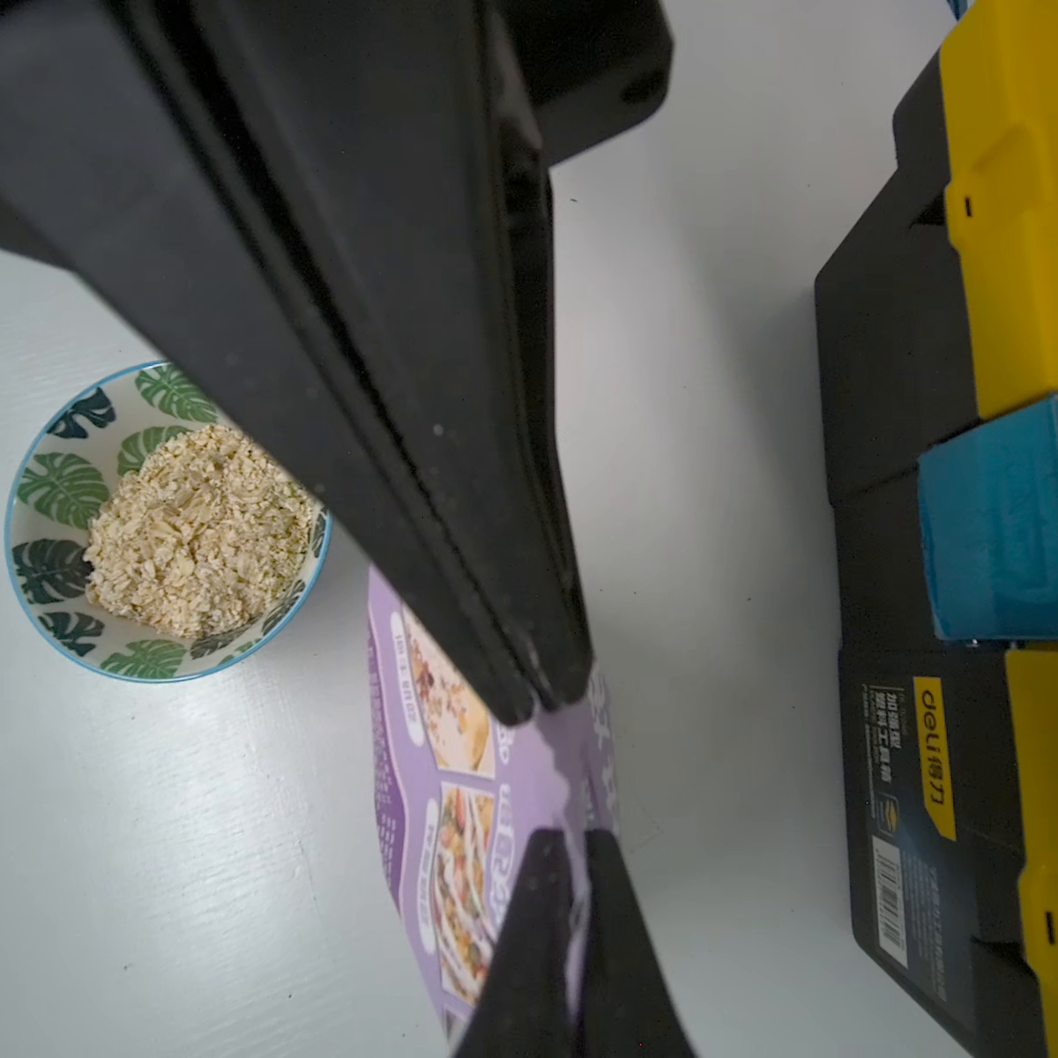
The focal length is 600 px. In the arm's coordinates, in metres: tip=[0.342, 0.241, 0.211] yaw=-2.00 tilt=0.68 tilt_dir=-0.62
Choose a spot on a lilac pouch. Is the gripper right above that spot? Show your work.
Lilac pouch: pixel (473, 780)
Spot straight below the gripper: (508, 721)
Offset right in the image ≈ -0.016 m
Offset up in the image ≈ 0.006 m (measured parallel to the ground, though from here the point appears below the landing spot)
Image right, in the arm's axes = (cos(yaw), sin(yaw)) = (cos(-2.00), sin(-2.00)) = (-0.416, -0.909)
Image up, in the arm's axes = (-sin(yaw), cos(yaw)) = (0.909, -0.416)
Move = offset right · image right + offset up · image up = -0.016 · (-0.416, -0.909) + 0.006 · (0.909, -0.416) = (0.012, 0.012) m
Goal = tip + move = (0.342, 0.241) + (0.012, 0.012) = (0.354, 0.253) m
Length of the move = √(0.012² + 0.012²) = 0.017 m
Lined up (within 0.02 m)? 0.017 < 0.02, so yes
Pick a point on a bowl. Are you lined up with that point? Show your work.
Bowl: pixel (145, 406)
Spot straight below the gripper: (508, 721)
Offset right in the image ≈ -0.162 m
Offset up in the image ≈ 0.126 m
Image right, in the arm's axes = (cos(yaw), sin(yaw)) = (cos(-2.00), sin(-2.00)) = (-0.416, -0.909)
Image up, in the arm's axes = (-sin(yaw), cos(yaw)) = (0.909, -0.416)
Move = offset right · image right + offset up · image up = -0.162 · (-0.416, -0.909) + 0.126 · (0.909, -0.416) = (0.182, 0.095) m
Goal = tip + move = (0.342, 0.241) + (0.182, 0.095) = (0.524, 0.336) m
Length of the move = √(0.182² + 0.095²) = 0.205 m
Lined up (within 0.02 m)? 0.205 ≥ 0.02, so no
